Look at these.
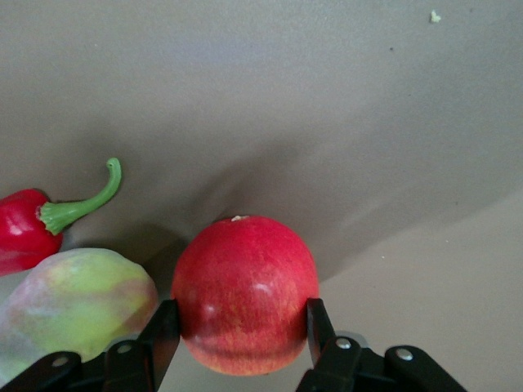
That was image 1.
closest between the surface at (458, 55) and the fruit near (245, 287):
fruit near (245, 287)
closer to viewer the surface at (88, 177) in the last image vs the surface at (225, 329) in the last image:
surface at (225, 329) in the last image
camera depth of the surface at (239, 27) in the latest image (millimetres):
149
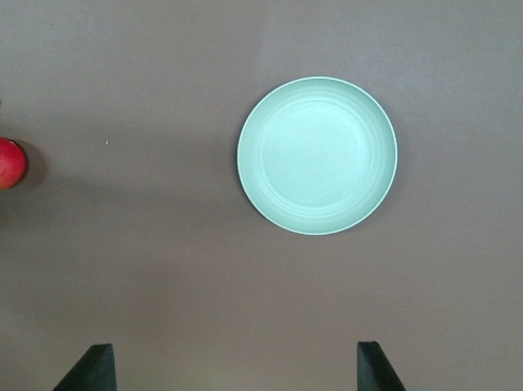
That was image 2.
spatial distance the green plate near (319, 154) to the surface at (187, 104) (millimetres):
203
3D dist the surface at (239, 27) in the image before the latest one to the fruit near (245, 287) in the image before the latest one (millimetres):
119
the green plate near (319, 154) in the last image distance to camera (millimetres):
594
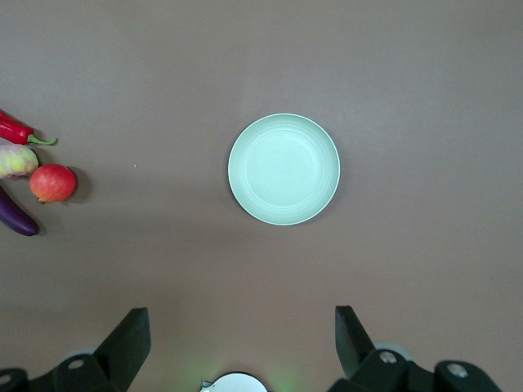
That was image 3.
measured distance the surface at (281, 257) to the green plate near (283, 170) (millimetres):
187
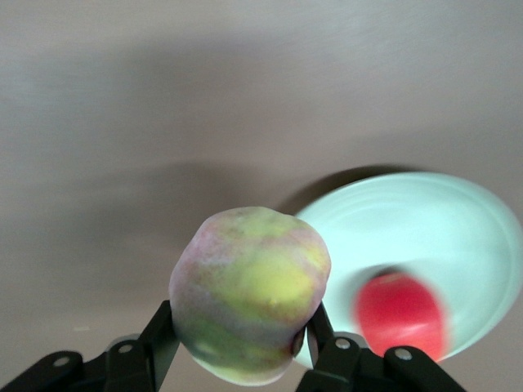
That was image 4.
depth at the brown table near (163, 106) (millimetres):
236
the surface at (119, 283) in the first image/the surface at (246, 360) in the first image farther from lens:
surface at (119, 283) in the first image
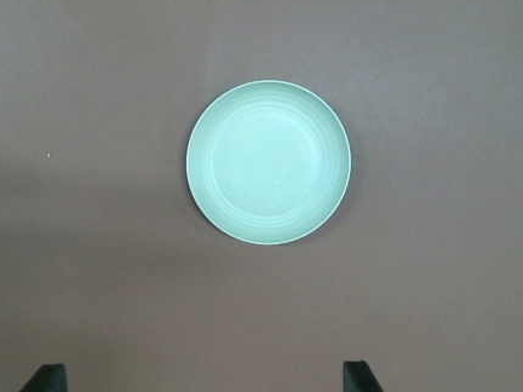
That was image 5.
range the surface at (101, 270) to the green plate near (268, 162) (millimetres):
292
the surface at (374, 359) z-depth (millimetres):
703
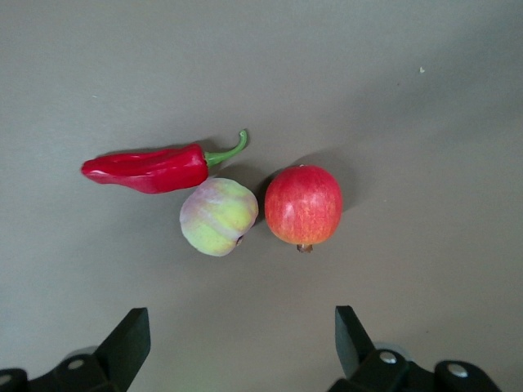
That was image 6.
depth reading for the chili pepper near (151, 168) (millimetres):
306
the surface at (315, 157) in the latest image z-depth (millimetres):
331
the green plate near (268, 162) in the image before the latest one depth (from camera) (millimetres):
655
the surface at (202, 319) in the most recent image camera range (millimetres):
433
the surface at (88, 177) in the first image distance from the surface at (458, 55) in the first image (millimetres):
205
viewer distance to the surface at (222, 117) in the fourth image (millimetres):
239
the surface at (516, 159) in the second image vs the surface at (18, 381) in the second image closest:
surface at (516, 159) in the second image
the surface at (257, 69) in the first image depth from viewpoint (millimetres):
156
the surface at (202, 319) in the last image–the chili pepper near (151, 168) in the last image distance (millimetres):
235
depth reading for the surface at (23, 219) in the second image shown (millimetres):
661
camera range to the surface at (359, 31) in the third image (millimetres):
610
